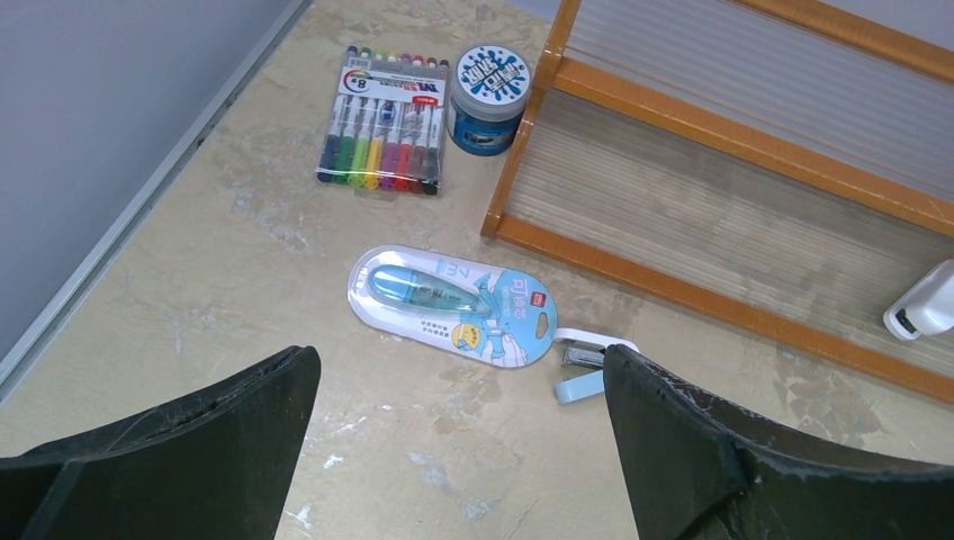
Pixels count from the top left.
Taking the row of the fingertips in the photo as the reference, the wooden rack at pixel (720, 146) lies above it.
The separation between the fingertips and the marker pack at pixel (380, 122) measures 32 cm.
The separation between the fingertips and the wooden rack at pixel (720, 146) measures 22 cm.
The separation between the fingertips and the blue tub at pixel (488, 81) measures 29 cm.
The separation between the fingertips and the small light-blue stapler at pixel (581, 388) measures 23 cm.
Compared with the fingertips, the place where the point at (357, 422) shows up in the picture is lower.
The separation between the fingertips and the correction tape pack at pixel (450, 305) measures 22 cm.
